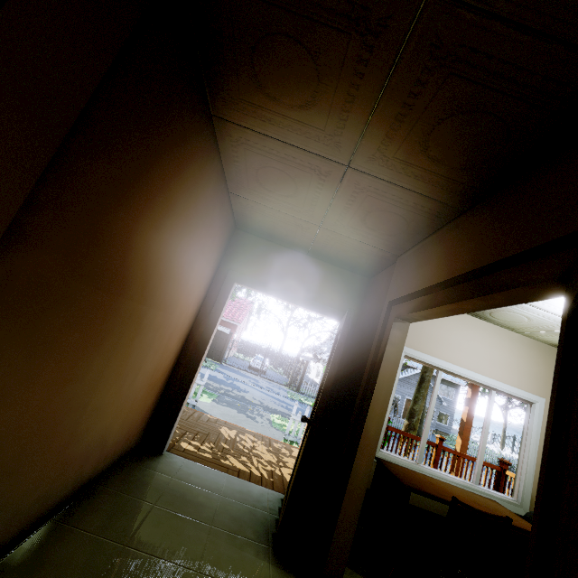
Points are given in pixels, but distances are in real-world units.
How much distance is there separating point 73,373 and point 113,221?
839 mm

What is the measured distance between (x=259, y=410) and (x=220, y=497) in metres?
10.0

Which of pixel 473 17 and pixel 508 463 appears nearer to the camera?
pixel 473 17

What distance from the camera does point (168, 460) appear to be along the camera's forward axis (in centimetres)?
314

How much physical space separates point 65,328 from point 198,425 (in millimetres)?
3771

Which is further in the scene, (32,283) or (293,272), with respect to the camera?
(293,272)

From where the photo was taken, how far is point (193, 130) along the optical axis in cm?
183

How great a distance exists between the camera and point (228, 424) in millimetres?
5168

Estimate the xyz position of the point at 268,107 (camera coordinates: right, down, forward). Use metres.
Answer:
(-0.12, -1.09, 1.75)

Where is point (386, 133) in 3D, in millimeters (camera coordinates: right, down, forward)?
(549, -873, 1620)

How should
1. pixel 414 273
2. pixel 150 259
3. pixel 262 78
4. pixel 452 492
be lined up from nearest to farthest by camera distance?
pixel 262 78, pixel 150 259, pixel 414 273, pixel 452 492

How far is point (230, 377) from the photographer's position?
61.5 ft

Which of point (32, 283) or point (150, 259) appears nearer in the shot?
point (32, 283)

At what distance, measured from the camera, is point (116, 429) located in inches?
93.8

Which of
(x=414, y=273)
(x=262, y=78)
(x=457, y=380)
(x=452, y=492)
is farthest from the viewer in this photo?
(x=457, y=380)

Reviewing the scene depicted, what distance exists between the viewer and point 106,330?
1.69 m

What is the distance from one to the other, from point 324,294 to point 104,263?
2.69 meters

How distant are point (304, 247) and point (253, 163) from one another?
1485 mm

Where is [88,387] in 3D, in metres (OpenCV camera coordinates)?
(-1.20, 0.59, 1.72)

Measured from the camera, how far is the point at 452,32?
1.09 metres

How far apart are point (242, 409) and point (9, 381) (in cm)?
1065

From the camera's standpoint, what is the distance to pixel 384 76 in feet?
4.38

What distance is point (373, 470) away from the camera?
3.37m
